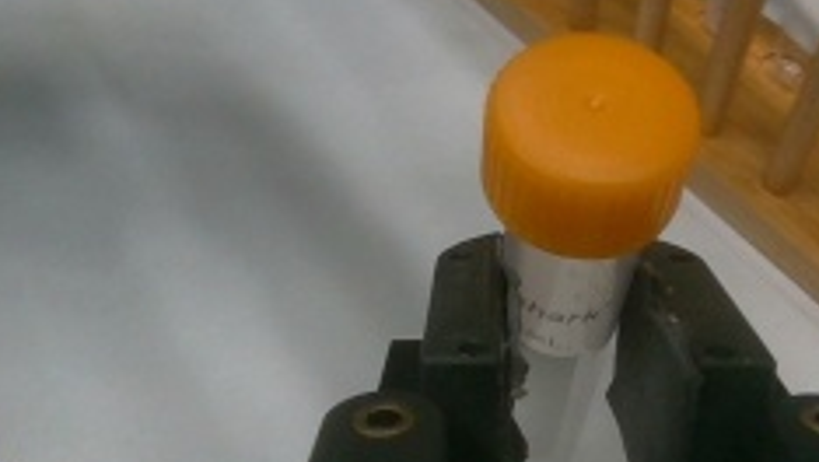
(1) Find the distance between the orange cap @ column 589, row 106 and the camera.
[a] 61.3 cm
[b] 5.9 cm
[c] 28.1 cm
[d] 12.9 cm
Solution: b
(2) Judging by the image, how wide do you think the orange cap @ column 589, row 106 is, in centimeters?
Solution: 1.6 cm
